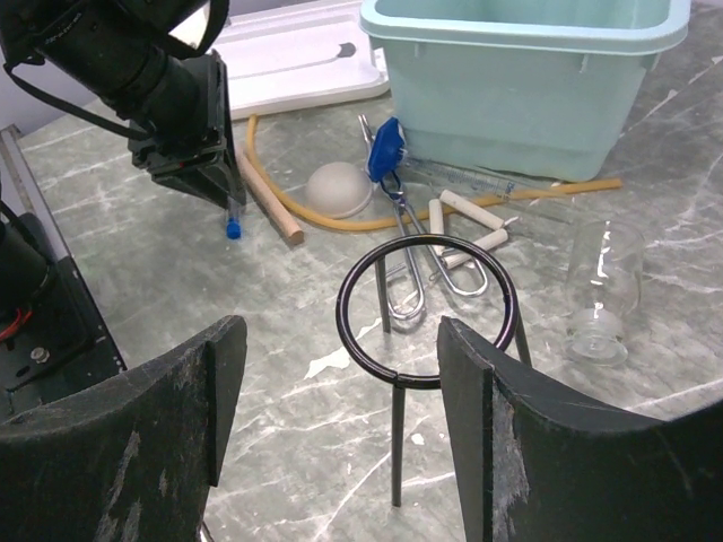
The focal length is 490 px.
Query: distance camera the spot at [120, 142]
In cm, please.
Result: 55.7 cm
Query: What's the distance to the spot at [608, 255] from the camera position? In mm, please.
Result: 338 mm
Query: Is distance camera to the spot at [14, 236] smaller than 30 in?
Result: Yep
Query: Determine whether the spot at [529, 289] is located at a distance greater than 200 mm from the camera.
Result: Yep
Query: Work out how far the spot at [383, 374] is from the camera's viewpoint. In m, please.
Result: 0.207 m
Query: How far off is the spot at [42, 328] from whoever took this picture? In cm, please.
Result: 39.6 cm
